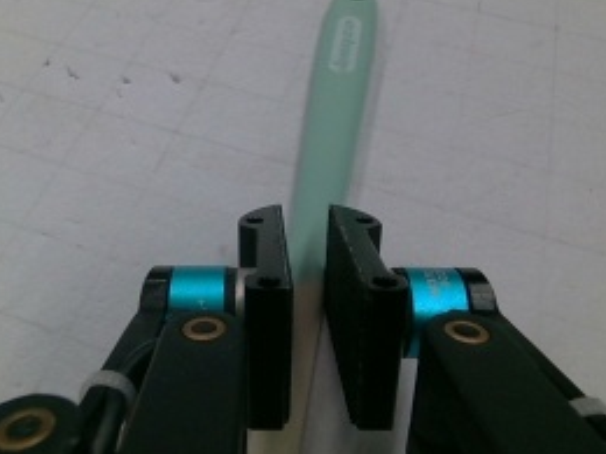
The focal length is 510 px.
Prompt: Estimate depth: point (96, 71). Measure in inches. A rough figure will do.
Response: 6

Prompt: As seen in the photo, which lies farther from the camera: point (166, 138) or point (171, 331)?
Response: point (166, 138)

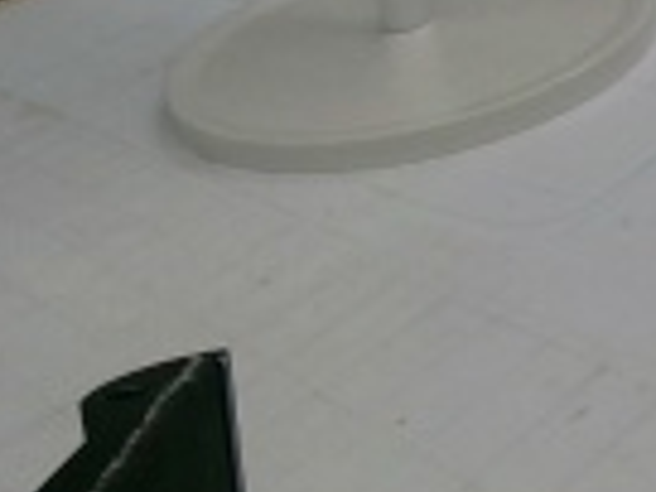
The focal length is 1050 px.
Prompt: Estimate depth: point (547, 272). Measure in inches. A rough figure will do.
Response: 12

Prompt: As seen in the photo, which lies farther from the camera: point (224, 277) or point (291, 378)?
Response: point (224, 277)

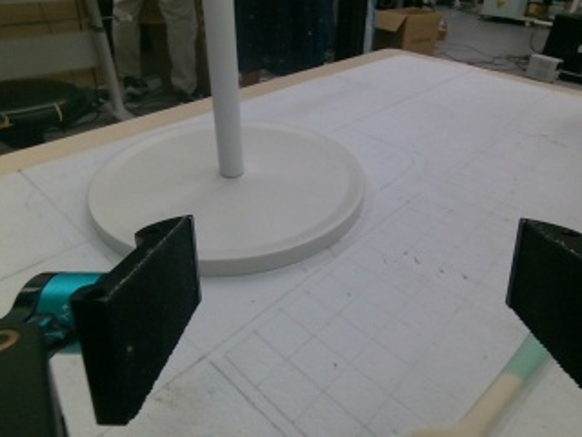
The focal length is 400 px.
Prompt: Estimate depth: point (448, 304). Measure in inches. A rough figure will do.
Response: 9

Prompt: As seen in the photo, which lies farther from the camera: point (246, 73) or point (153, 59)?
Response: point (153, 59)

